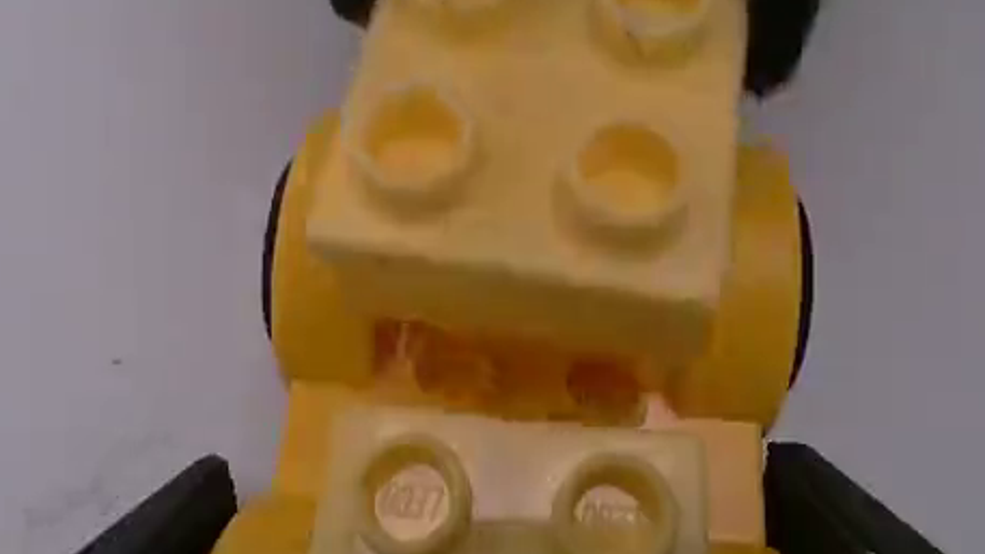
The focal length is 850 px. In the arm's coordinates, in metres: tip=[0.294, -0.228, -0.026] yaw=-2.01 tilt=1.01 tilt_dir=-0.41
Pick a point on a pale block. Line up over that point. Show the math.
Pale block: at (522, 121)
Spot straight below the gripper: (501, 499)
Gap right in the image ≈ 0.004 m
Gap up in the image ≈ 0.020 m
Image right, in the arm's axes = (cos(yaw), sin(yaw)) = (cos(-2.01), sin(-2.01)) = (-0.425, -0.905)
Image up, in the arm's axes = (-sin(yaw), cos(yaw)) = (0.905, -0.425)
Move = gap right · image right + gap up · image up = 0.004 · (-0.425, -0.905) + 0.020 · (0.905, -0.425) = (0.016, -0.012) m
New position = tip + move = (0.294, -0.228) + (0.016, -0.012) = (0.310, -0.240) m
Distance to move = √(0.016² + (-0.012)²) = 0.02000 m
Lined up before moving (within 0.02 m)? 0.02000 ≥ 0.02, so no
